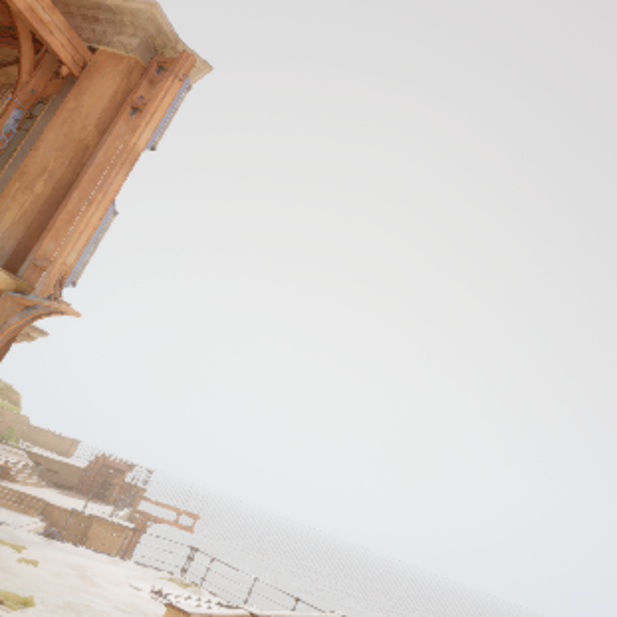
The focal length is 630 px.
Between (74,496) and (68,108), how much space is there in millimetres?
25557

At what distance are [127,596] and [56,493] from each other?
51.4 ft

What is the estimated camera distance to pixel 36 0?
9872 millimetres

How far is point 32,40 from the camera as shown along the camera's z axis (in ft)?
34.8

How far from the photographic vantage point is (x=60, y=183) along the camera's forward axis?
9.94 meters

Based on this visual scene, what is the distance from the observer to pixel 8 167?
10523 mm

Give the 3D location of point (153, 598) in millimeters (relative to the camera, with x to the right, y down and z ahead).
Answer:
(-3760, 7561, 17198)

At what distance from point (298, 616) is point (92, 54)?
11.9m

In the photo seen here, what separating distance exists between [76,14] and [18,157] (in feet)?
8.22

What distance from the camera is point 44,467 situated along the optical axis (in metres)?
33.2

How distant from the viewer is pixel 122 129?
406 inches

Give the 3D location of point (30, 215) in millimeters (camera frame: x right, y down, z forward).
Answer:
(-3665, -1253, 9748)

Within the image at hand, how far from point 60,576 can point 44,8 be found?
41.3 ft

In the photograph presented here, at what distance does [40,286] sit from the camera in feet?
29.8

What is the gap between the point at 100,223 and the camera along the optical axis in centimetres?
956

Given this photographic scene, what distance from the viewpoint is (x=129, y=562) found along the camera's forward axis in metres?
22.0

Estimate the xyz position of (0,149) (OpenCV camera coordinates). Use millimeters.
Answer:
(-4243, -2253, 10294)
